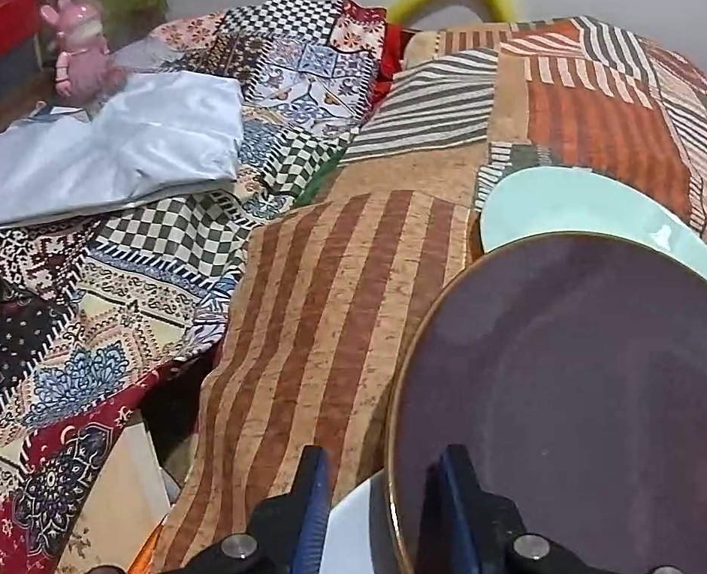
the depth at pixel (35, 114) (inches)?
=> The camera is 24.3 inches from pixel (35, 114).
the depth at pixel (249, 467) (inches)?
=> The camera is 6.3 inches from pixel (249, 467).
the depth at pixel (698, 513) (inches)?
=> The camera is 4.6 inches from pixel (698, 513).
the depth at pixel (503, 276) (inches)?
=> The camera is 6.0 inches from pixel (503, 276).
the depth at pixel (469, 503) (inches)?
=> The camera is 3.4 inches from pixel (469, 503).
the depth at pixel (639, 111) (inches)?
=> The camera is 15.9 inches from pixel (639, 111).
